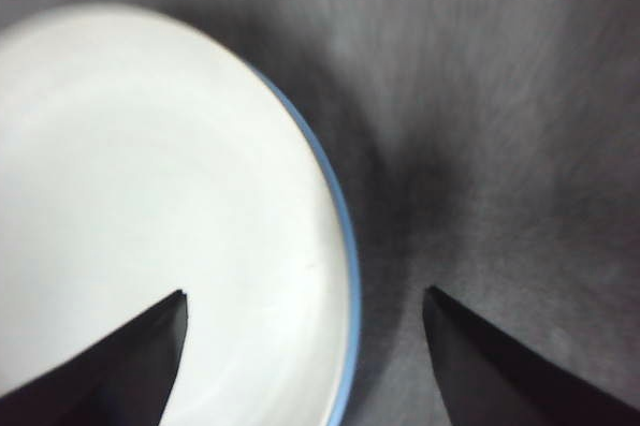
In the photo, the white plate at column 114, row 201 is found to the left of the gripper.
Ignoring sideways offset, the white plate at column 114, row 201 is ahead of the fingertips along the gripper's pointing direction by 3.5 inches.
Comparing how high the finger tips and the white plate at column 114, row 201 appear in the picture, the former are lower.
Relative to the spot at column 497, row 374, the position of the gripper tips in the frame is higher.
